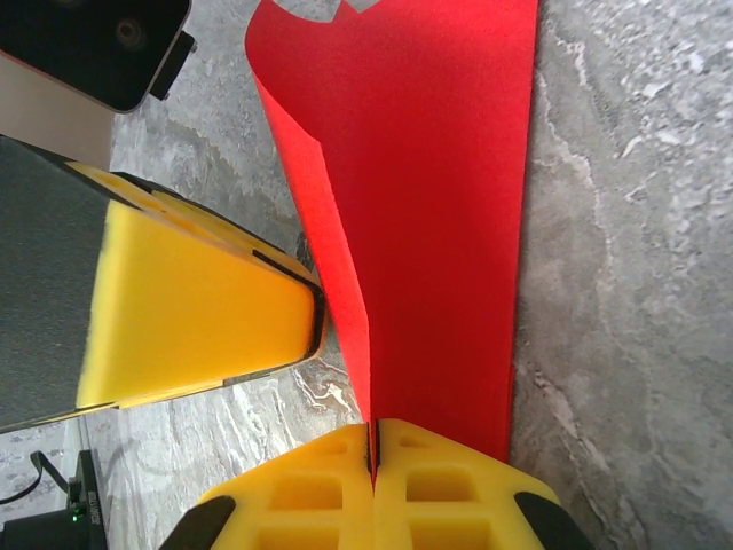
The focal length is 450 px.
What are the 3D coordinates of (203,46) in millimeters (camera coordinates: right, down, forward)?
(-98, -136, 263)

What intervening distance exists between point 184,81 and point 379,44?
224 millimetres

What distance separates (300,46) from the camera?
14.0 centimetres

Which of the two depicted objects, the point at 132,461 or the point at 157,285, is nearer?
the point at 157,285

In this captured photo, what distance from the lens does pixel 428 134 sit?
0.100m

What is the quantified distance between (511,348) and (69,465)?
683 millimetres

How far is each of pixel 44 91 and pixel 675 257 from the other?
0.147m

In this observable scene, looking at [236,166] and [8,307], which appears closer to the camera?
[8,307]

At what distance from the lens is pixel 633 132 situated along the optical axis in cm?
6.9

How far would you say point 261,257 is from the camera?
102 millimetres

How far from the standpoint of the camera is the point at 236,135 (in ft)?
0.675

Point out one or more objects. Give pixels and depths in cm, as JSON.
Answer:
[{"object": "paper", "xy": [435, 206], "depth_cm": 9.6}]

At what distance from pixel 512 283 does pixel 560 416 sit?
2.4cm

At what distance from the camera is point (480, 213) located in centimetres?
8.9

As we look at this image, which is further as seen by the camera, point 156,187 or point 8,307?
point 156,187

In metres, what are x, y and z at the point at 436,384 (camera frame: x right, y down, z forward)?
(0.014, 0.022, 0.092)

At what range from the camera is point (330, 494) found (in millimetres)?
71

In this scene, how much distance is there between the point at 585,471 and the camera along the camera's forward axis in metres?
0.071
